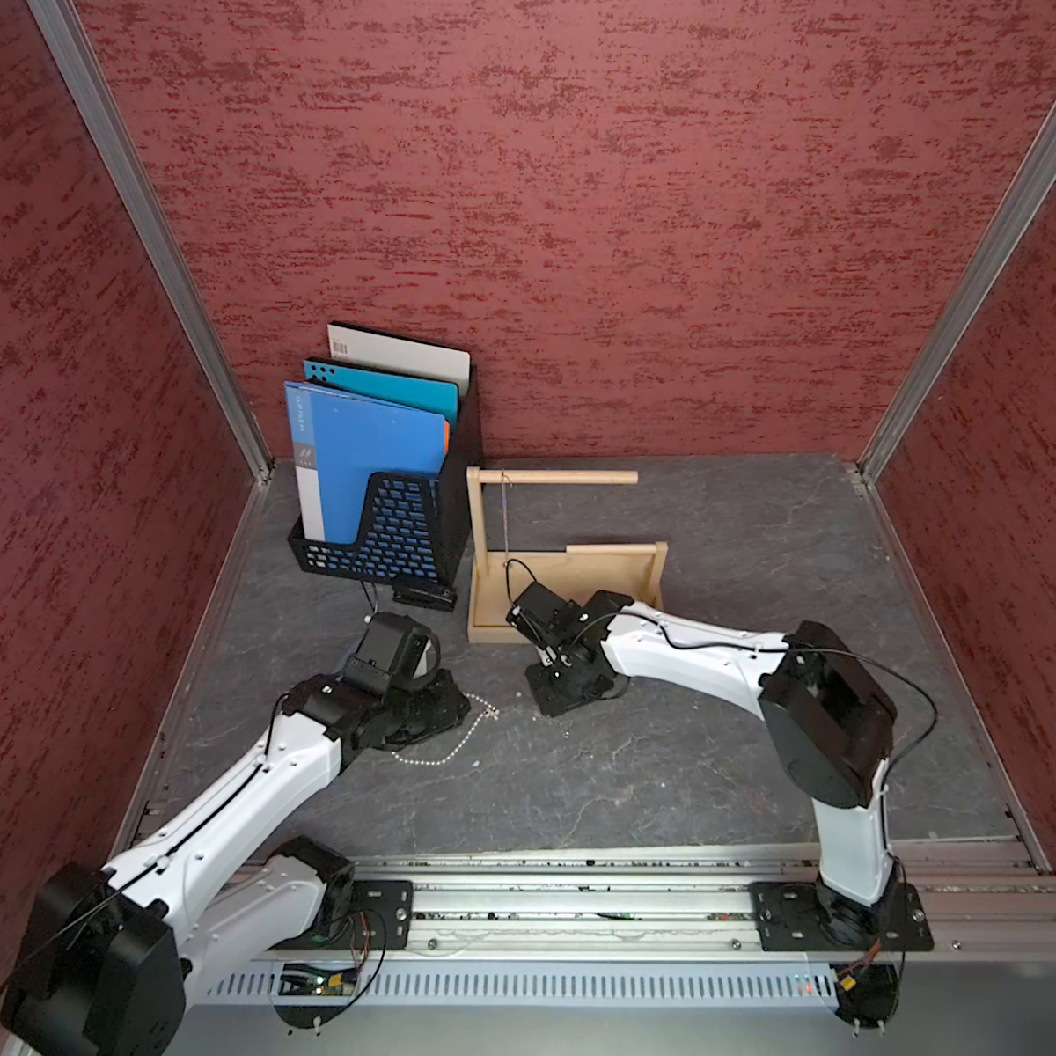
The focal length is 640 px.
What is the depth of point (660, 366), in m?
1.093
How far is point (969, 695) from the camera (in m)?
0.994
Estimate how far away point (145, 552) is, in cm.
90.2
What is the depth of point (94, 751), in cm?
80.6
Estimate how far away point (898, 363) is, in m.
1.101
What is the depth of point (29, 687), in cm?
70.5
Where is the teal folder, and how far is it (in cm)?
(422, 395), 93.1 cm
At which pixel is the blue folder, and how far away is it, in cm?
(340, 440), 90.2 cm
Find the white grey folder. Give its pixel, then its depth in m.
(374, 350), 1.001 m
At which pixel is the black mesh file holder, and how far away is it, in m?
(418, 536), 0.942 m
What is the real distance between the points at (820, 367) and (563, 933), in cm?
95.0
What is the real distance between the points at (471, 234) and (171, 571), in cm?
67.2
